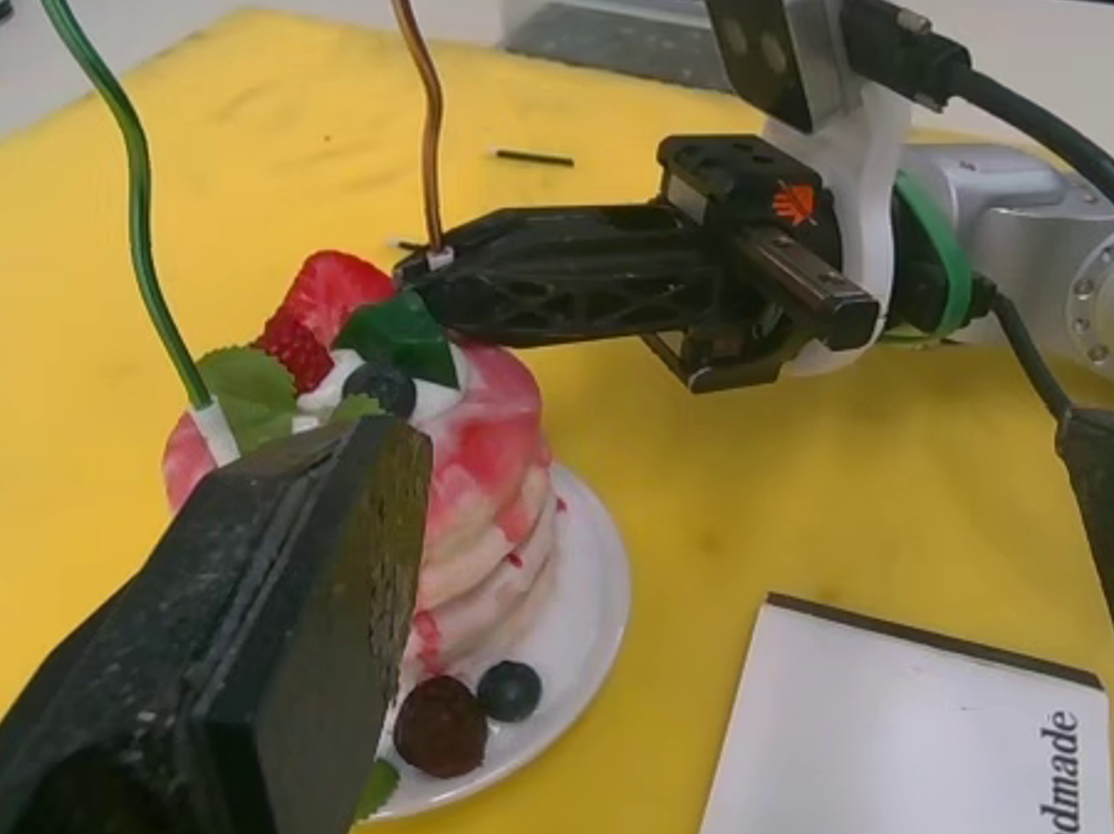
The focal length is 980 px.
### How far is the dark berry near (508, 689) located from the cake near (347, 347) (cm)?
Approx. 8.4 centimetres.

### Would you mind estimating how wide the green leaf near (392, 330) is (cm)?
Approx. 2.1 centimetres.

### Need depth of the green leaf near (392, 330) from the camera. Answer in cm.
Approx. 20.1 centimetres.

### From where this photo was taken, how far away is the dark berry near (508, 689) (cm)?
Approx. 21.7 centimetres.

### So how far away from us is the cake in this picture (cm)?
Approx. 19.8 centimetres.

